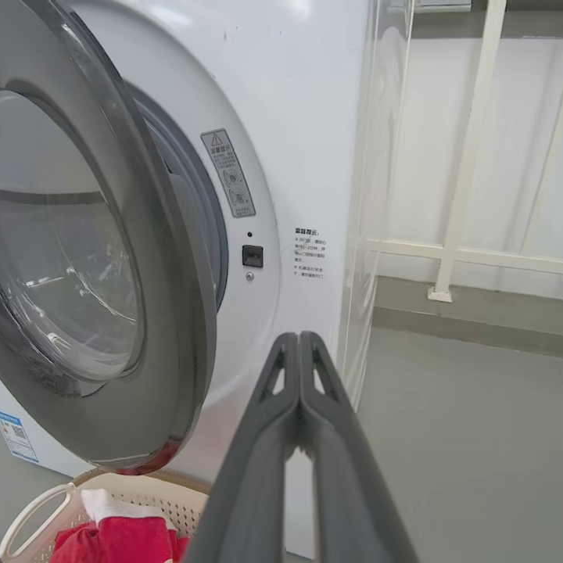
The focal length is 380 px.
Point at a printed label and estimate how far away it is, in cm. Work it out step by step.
Pixel: (218, 145)
Endpoints: (212, 131), (247, 216)
Span in pixels = √((247 - 212)² + (216 - 131)²) = 92 px
Real span ≈ 8.3 cm
Depth = focal length × real span / span in pixels = 380 × 8.3 / 92 = 34.3 cm
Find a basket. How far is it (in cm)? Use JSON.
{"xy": [166, 491], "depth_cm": 51.5}
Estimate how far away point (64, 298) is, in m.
0.506
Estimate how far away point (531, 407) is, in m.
0.831
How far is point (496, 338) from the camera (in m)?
1.041
